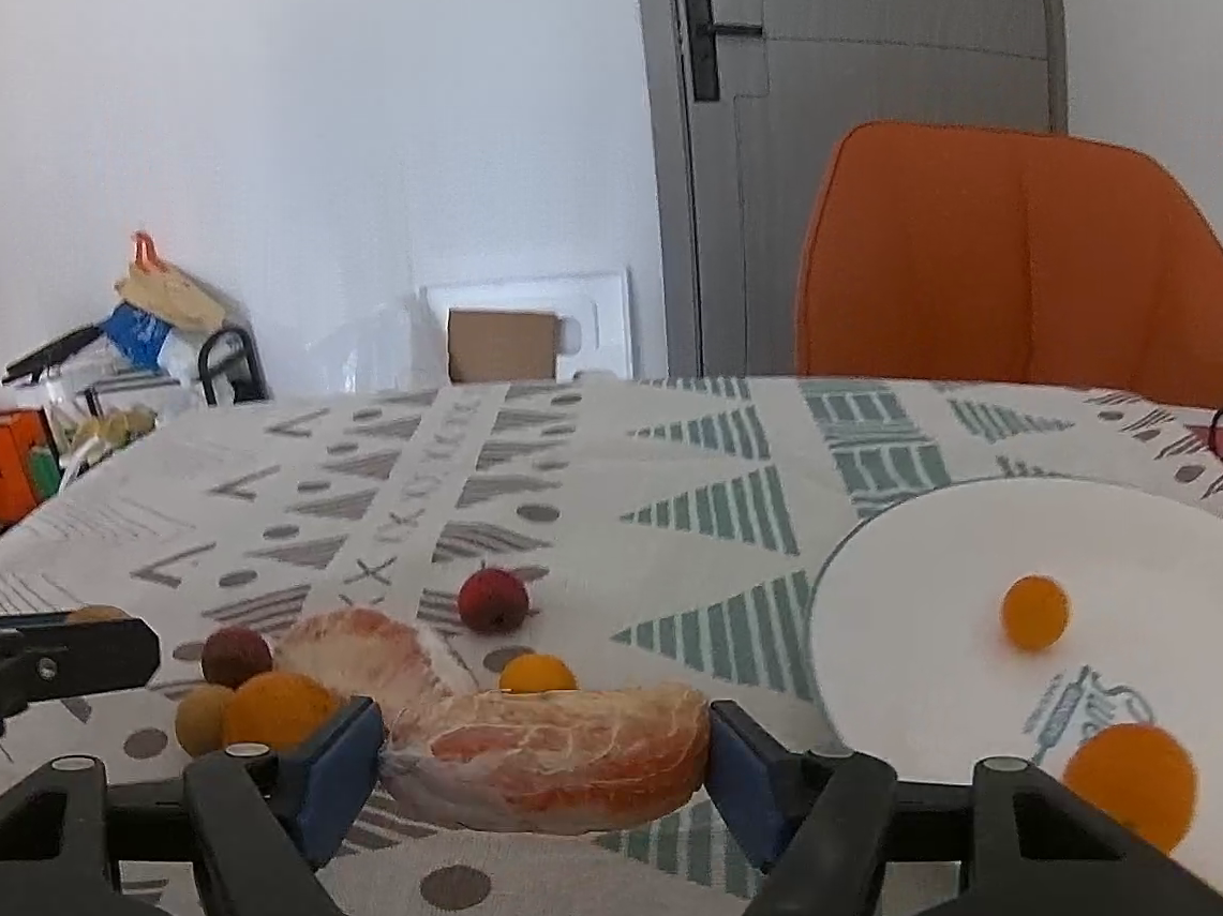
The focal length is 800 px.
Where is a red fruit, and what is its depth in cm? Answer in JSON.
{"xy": [495, 600], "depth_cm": 27.7}
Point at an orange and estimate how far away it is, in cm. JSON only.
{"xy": [1037, 605], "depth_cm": 22.5}
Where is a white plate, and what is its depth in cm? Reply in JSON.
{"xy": [1197, 629], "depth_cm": 20.8}
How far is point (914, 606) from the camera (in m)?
0.236
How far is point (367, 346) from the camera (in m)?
1.598
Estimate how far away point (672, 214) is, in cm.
151.9
